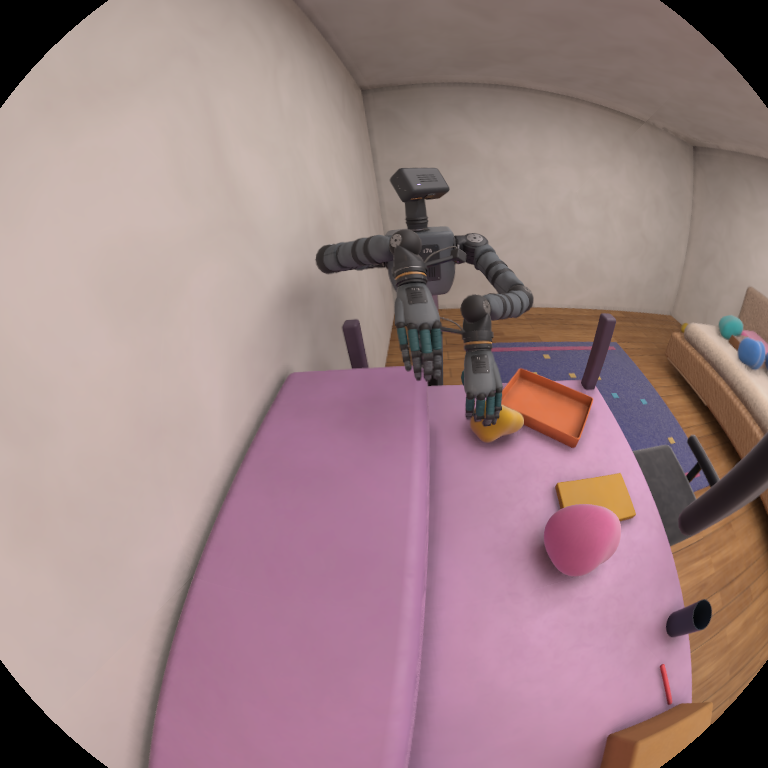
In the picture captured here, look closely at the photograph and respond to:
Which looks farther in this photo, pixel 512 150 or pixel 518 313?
pixel 512 150

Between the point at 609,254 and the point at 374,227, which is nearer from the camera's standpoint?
the point at 374,227

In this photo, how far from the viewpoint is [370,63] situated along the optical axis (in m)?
1.220

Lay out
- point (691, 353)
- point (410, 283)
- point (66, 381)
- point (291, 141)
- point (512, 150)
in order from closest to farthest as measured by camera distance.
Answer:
point (66, 381)
point (410, 283)
point (291, 141)
point (691, 353)
point (512, 150)

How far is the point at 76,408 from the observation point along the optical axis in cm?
20.3

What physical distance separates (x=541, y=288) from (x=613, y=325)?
275.4cm

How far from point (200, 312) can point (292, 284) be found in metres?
0.426

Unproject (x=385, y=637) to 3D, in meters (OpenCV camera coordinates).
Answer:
(0.002, 0.329, 0.267)

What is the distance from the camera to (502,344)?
2558 millimetres

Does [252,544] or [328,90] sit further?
[328,90]

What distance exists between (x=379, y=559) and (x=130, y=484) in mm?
384

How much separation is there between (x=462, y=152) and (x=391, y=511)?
10.505ft

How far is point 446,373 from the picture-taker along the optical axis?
2.355 meters

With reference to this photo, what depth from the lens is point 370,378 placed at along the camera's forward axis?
27.76 inches

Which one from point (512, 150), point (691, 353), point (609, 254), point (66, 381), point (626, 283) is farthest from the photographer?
point (626, 283)

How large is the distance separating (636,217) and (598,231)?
681 mm

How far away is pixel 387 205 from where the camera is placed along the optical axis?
264.0 cm

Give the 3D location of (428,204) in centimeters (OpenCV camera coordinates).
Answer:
(47.2, -190.4, 258.5)

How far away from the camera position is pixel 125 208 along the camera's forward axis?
240mm

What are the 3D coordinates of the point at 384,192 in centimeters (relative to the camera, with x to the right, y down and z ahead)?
(0.5, -202.8, 254.8)

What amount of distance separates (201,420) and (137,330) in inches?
8.17

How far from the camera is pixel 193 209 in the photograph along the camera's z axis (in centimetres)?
38.7

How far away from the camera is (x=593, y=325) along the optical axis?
2.686 meters
